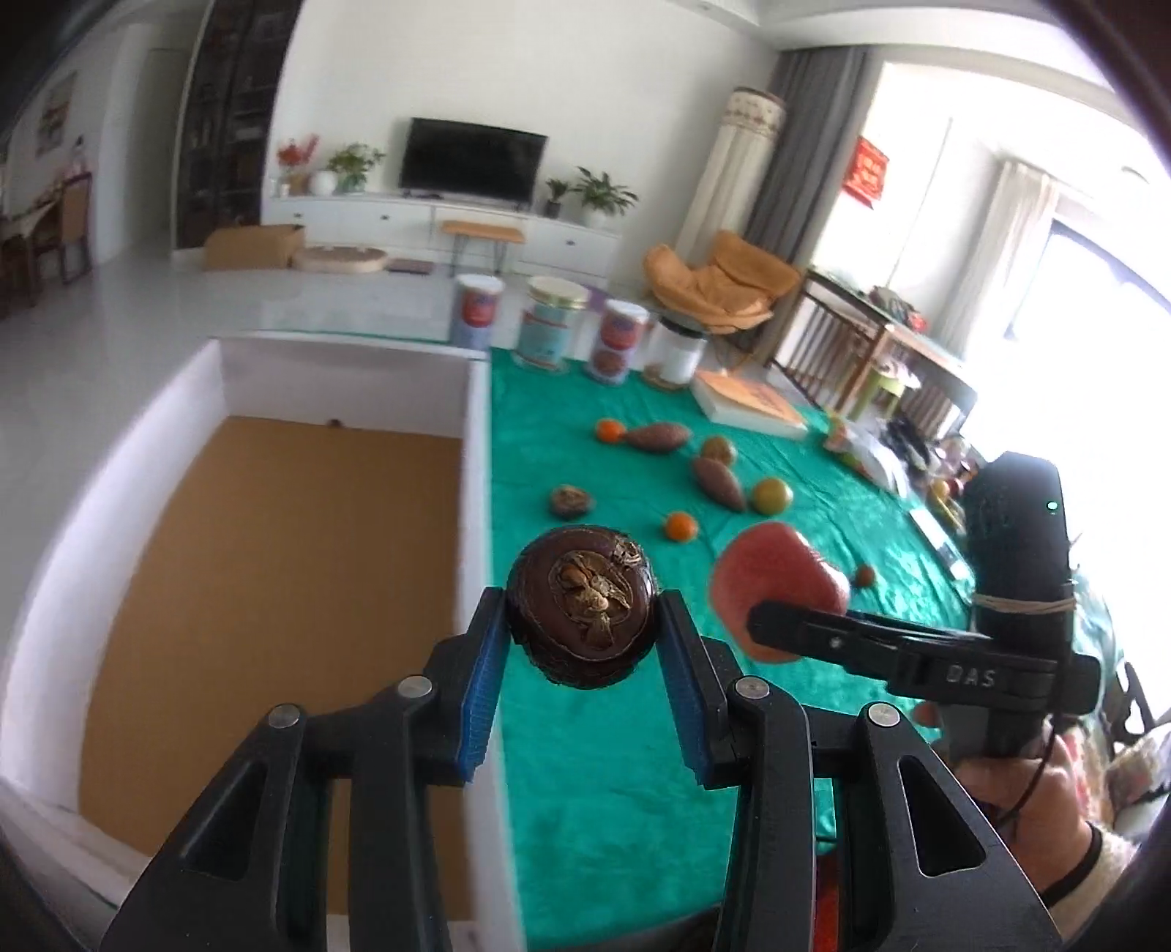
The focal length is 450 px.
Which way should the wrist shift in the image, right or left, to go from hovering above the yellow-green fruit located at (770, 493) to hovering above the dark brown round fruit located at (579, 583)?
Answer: left
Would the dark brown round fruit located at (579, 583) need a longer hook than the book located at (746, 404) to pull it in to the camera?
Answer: no
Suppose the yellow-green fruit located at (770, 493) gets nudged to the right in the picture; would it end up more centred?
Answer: no
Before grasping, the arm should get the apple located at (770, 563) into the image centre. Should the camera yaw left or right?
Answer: right
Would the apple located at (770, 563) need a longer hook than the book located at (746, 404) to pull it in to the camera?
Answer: no
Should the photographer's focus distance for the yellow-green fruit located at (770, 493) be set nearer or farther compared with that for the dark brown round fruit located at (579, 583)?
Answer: farther
